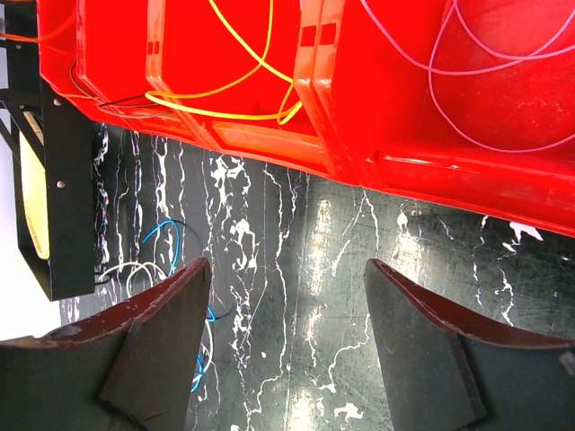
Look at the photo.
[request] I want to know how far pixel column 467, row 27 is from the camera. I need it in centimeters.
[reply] 16
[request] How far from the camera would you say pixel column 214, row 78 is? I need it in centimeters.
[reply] 22
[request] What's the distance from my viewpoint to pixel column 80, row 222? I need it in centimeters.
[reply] 44
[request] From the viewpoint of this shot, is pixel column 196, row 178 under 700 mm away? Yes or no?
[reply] yes
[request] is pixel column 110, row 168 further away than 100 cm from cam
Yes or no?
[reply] no
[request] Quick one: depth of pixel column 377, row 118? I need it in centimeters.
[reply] 15
